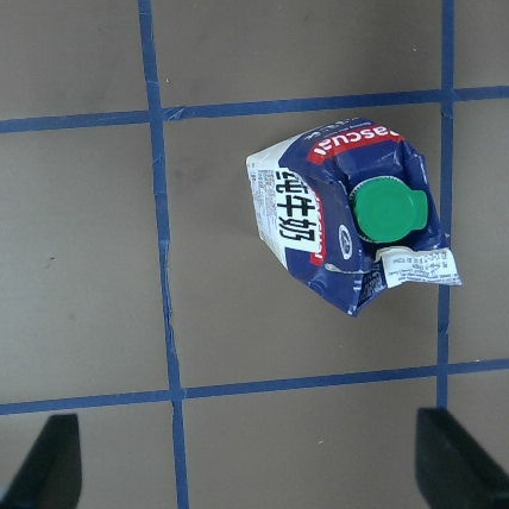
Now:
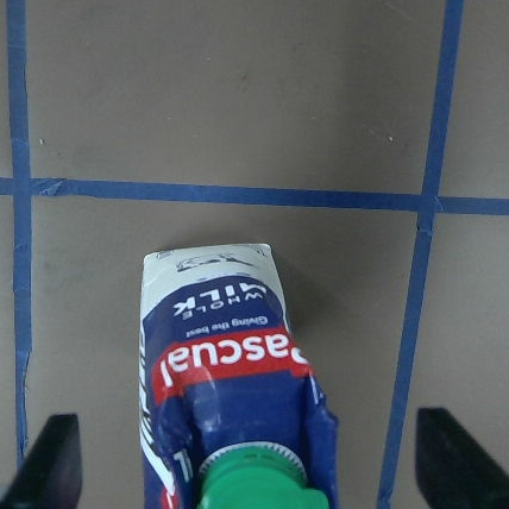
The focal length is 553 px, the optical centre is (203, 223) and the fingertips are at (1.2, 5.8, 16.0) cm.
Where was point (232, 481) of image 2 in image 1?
[371, 190]
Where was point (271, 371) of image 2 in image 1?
[380, 141]
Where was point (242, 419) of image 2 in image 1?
[369, 165]
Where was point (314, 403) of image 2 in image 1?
[408, 153]
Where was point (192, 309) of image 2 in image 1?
[319, 133]
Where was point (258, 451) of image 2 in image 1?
[382, 178]
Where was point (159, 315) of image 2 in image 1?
[294, 146]
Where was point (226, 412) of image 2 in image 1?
[359, 163]
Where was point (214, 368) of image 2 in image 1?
[348, 144]
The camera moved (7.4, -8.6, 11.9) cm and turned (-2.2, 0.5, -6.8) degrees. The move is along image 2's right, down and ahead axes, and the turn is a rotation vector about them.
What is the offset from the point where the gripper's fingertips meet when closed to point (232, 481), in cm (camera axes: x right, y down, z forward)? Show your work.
Match in image 1: (371, 190)
Lens distortion: small
With the camera's turn undone = (371, 190) rotated by (2.2, -0.5, 6.8) degrees = (370, 189)
Parallax in y = 189 - 481 = -292 px
Pixels from centre = 189 - 223 = -34 px
Depth = (focal length * move down - pixels from centre * move ahead) / parallax = (553 * (-8.6) - (-34) * 11.9) / (-292) = (-4755.8 - (-404.6)) / (-292) = -4351.2 / (-292) = 14.9 cm
Right of the camera = (x - centre x) * depth / focal length = (232 - 203) * 14.9 / 553 = 0.8 cm
Down from the camera = (y - centre y) * depth / focal length = (481 - 223) * 14.9 / 553 = 7.0 cm
Offset = (right, down, depth) - fingertips = (0.8, 7.0, 14.9) - (1.2, 5.8, 16.0) = (-0.4, 1.2, -1.1) cm
Between the fingers? maybe
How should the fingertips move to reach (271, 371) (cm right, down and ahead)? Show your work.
Match in image 1: (380, 141)
Lens distortion: small
With the camera's turn undone = (380, 141) rotated by (2.2, -0.5, 6.8) degrees = (385, 141)
Parallax in y = 141 - 371 = -230 px
Pixels from centre = 141 - 223 = -82 px
Depth = (focal length * move down - pixels from centre * move ahead) / parallax = (553 * (-8.6) - (-82) * 11.9) / (-230) = (-4755.8 - (-975.8)) / (-230) = -3780 / (-230) = 16.4 cm
Right of the camera = (x - centre x) * depth / focal length = (271 - 203) * 16.4 / 553 = 2.0 cm
Down from the camera = (y - centre y) * depth / focal length = (371 - 223) * 16.4 / 553 = 4.4 cm
Offset = (right, down, depth) - fingertips = (2.0, 4.4, 16.4) - (1.2, 5.8, 16.0) = (0.8, -1.4, 0.4) cm
Between the fingers? maybe
